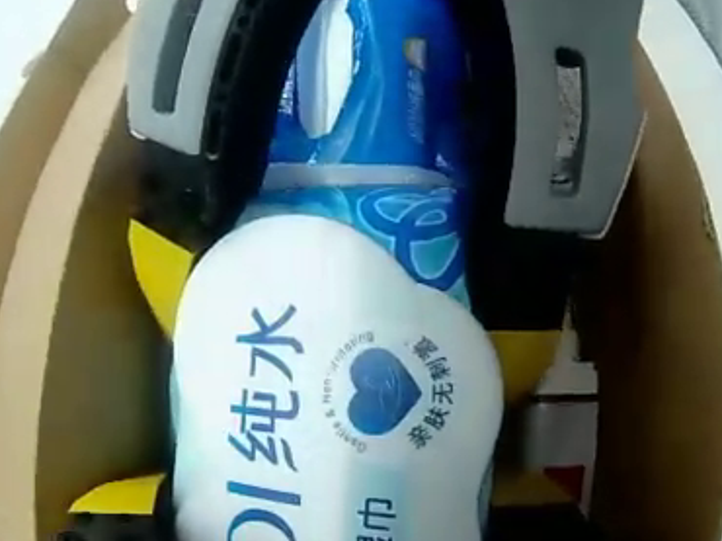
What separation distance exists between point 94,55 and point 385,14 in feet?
0.681

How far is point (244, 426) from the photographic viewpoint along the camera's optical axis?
0.268ft

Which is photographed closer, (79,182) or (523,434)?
(79,182)

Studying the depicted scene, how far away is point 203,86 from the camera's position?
0.237 feet

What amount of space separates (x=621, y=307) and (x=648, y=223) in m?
0.029

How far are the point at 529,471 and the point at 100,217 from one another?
13.2cm

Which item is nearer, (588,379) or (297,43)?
(297,43)

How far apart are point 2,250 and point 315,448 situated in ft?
0.705

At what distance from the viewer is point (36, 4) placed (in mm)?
336

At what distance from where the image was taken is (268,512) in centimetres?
7.4

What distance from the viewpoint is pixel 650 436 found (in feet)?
0.284

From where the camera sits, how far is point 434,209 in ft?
0.326

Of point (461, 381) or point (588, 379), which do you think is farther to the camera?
point (588, 379)

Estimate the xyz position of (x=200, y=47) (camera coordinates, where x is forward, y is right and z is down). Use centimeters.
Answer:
(6.8, -3.0, -4.4)

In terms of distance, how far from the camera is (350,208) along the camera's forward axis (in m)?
0.102

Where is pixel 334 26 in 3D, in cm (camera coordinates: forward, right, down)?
(13.7, -0.7, -9.2)

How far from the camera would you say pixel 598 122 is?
0.060 metres
